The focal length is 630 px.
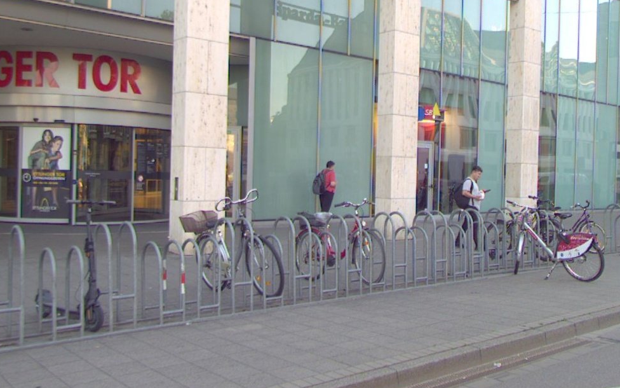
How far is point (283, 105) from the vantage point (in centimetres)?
1618

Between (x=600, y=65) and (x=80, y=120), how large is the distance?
2096cm

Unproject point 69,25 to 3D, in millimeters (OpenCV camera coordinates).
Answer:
(-5031, -3386, 13267)

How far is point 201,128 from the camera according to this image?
11.1 meters

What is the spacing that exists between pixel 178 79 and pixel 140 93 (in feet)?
17.2

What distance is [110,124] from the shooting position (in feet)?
52.4

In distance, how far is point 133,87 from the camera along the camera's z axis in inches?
620

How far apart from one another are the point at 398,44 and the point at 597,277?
705cm

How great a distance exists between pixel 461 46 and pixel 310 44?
629cm

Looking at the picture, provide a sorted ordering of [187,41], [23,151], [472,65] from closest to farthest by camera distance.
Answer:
[187,41] < [23,151] < [472,65]

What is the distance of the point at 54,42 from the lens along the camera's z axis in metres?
15.0

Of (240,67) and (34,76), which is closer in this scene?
(34,76)

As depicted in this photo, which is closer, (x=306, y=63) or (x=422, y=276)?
(x=422, y=276)

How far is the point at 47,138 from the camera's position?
1553 centimetres

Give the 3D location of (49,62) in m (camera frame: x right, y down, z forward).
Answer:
(-6.16, -3.00, 15.04)

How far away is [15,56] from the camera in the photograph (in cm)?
1503

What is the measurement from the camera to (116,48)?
1546 cm

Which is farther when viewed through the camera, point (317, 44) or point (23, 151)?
point (317, 44)

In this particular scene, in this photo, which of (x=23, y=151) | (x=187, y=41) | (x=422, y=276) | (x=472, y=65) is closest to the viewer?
(x=422, y=276)

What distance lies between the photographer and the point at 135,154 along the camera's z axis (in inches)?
643

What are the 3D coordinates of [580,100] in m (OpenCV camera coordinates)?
(10.91, -3.61, 25.07)

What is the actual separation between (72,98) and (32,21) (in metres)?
2.55

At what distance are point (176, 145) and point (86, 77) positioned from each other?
5.37 metres
